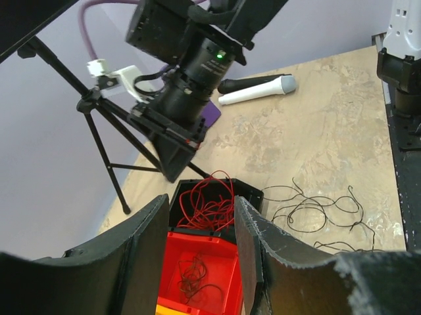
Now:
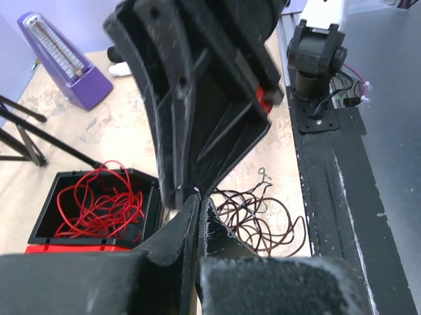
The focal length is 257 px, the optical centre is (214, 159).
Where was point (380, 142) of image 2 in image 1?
out of view
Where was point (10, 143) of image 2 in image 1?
[149, 157]
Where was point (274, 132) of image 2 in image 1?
[371, 150]
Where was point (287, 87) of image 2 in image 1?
[386, 105]
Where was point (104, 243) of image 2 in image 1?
[212, 235]
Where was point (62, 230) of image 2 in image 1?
[182, 223]
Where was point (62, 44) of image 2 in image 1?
hidden
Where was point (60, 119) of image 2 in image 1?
hidden
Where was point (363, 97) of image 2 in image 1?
out of view
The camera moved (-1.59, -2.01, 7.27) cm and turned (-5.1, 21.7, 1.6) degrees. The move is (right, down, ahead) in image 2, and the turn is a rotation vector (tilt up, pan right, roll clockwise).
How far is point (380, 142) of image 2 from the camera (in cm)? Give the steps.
Match in image 1: out of view, so can't triangulate
Depth by eye ≈ 43.0 cm
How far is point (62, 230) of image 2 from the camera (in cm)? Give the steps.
Match in image 1: (182, 223)
Lens distortion: small
Without the rotation = (182, 223) rotated by (5.1, -21.7, -1.6) degrees = (76, 208)
Parallax in y = 208 − 230 = -22 px
Pixels from centre = 208 − 159 = 49 px
Depth = (focal length × move down − pixels from centre × move ahead) ÷ parallax = (257 × (-2.01) − 49 × 7.27) ÷ (-22) = (-516.57 − 356.23) ÷ (-22) = -872.8 ÷ (-22) = 39.7 cm
